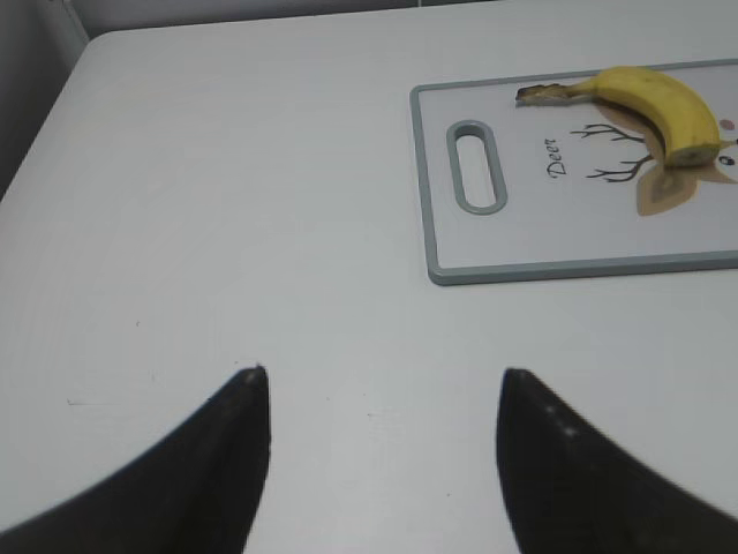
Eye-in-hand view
Is the gripper going to be short of the banana near column 662, row 98 even after moving 100 mm in the direction it points? Answer yes or no.
Answer:
yes
wrist camera vertical offset from the tool axis to the banana near column 662, row 98
A rough figure will do.
Answer:
up: 33 mm
